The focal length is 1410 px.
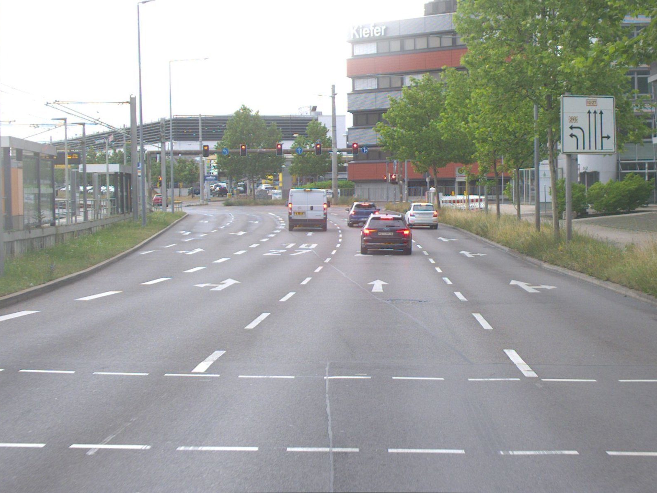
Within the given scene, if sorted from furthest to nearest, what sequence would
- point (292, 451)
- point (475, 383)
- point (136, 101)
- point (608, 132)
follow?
1. point (136, 101)
2. point (608, 132)
3. point (475, 383)
4. point (292, 451)

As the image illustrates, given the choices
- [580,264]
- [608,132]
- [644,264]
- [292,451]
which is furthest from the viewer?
[608,132]

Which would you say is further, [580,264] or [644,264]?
[580,264]

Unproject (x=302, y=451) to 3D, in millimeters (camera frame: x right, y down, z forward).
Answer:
(-176, 1358, 9411)

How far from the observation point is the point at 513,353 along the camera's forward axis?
1592 centimetres

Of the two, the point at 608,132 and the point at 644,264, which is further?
the point at 608,132

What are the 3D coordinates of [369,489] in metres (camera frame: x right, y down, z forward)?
(0.23, 1.37, 7.98)

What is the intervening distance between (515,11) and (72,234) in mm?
16908

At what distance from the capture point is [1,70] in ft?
95.0

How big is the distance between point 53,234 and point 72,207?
6.36 m

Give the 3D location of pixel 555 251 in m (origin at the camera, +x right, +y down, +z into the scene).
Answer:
(7.18, 0.15, 44.40)

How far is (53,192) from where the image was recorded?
45306 millimetres

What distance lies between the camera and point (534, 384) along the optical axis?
1322cm

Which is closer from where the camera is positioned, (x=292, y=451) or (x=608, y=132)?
(x=292, y=451)

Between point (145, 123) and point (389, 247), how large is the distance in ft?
107

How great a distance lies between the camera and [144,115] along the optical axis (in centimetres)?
7793

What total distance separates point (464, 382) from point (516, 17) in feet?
115

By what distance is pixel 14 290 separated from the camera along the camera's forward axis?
24.1m

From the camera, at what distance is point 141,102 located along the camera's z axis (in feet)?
255

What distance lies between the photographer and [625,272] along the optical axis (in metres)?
29.6

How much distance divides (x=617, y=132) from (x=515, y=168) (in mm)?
33253

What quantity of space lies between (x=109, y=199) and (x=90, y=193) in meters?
7.88

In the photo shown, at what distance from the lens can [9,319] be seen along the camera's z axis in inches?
768
